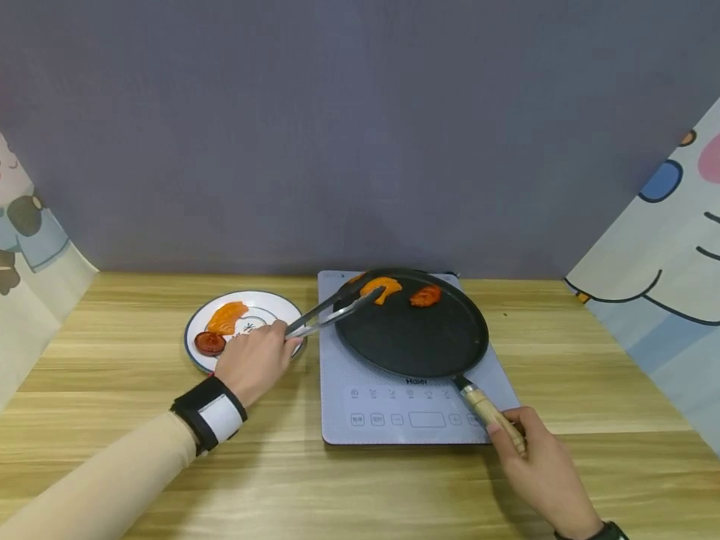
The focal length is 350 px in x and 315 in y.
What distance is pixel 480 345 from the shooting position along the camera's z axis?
0.578 meters

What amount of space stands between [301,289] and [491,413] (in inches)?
15.63

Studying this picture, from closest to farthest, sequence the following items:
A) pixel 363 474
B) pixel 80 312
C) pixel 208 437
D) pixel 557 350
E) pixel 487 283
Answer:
pixel 208 437, pixel 363 474, pixel 80 312, pixel 557 350, pixel 487 283

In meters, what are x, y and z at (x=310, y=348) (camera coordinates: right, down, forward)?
(-0.085, 0.149, 0.588)

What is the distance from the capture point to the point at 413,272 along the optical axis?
0.700m

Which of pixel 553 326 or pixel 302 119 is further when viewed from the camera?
pixel 553 326

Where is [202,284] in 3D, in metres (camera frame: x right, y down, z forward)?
(-0.312, 0.032, 0.663)

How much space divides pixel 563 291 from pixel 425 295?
0.377 metres

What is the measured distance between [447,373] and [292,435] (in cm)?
24.1

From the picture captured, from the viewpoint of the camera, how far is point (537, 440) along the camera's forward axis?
1.328 feet

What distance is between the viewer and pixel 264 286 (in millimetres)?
677

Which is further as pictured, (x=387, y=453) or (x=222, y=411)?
(x=387, y=453)

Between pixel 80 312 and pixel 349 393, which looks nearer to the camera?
pixel 349 393

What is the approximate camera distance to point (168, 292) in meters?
0.630

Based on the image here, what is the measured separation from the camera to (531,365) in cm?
62.3

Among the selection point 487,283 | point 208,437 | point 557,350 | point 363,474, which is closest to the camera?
point 208,437

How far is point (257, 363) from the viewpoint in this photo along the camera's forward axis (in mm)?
404

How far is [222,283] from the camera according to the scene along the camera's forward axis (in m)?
0.671

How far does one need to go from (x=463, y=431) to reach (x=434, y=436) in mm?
41

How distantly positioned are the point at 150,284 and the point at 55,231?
0.180 m

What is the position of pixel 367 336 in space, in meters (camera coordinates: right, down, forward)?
(0.010, 0.118, 0.560)

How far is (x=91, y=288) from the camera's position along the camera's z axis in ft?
2.016

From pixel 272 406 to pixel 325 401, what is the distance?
0.289ft
